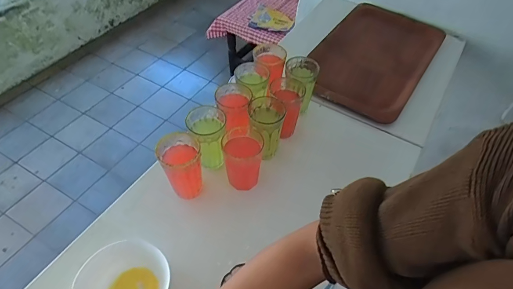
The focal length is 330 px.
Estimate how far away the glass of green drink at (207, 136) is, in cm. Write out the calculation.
Edges: (208, 105), (204, 168)
True size ≈ 13.2 cm
Size in pixels = sqrt((208 - 204)^2 + (168 - 105)^2) = 63 px
Depth = focal length * true size / size in pixels = 330 * 13.2 / 63 = 69.1 cm
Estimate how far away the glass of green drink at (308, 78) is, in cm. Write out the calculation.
Edges: (315, 61), (300, 112)
True size ≈ 13.2 cm
Size in pixels = sqrt((315 - 300)^2 + (112 - 61)^2) = 53 px
Depth = focal length * true size / size in pixels = 330 * 13.2 / 53 = 82.2 cm
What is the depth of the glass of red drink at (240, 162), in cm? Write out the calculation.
Edges: (242, 127), (242, 191)
True size ≈ 13.0 cm
Size in pixels = 191 - 127 = 64 px
Depth = focal length * true size / size in pixels = 330 * 13.0 / 64 = 67.0 cm
